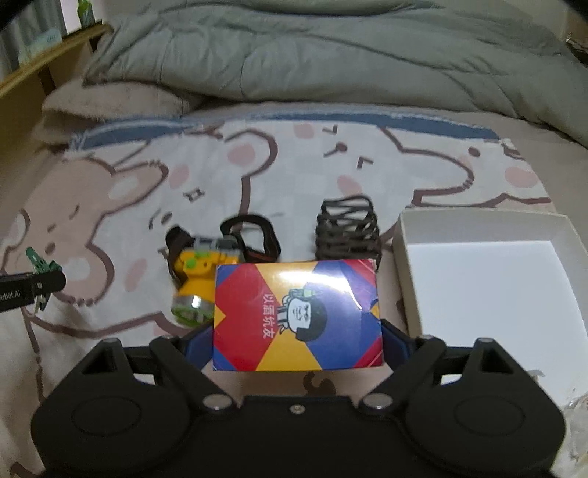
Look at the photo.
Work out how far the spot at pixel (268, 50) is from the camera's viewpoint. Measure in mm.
492 mm.

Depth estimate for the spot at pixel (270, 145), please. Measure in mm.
391 mm.

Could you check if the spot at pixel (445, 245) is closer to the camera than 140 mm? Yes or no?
No.

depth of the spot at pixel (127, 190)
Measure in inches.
15.1 in.

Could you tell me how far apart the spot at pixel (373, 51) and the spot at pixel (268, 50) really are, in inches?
9.4 in.

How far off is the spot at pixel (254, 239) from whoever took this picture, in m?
0.309 m.

